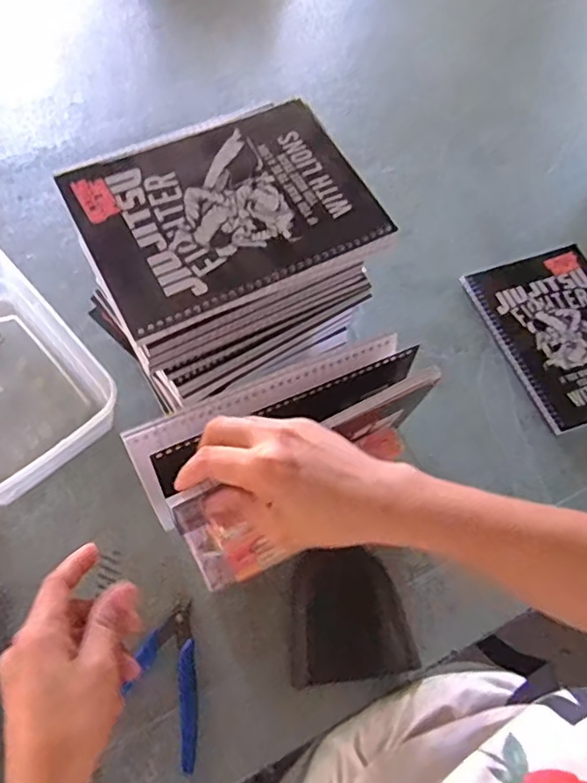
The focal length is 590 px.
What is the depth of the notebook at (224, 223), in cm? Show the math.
Edges: (92, 264), (343, 155)
Actual size ≈ 18.9 cm
Size in the image = √((343 - 92)² + (264 - 155)²) = 274 px
Distance = focal length · actual size / size in the image = 590 · 18.9 / 274 = 40.7 cm
